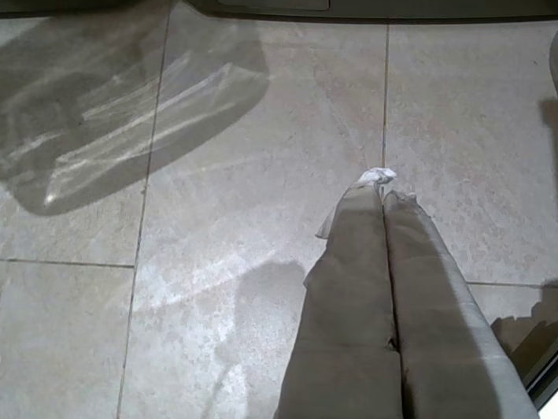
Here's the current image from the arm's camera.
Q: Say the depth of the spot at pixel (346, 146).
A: approx. 733 millimetres
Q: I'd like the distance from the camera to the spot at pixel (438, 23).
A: approx. 751 millimetres
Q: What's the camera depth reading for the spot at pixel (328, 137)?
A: approx. 739 millimetres
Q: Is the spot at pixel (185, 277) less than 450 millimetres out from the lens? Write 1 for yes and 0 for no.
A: 0
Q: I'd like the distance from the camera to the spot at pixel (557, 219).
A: approx. 670 millimetres
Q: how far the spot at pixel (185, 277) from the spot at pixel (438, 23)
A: approx. 522 millimetres
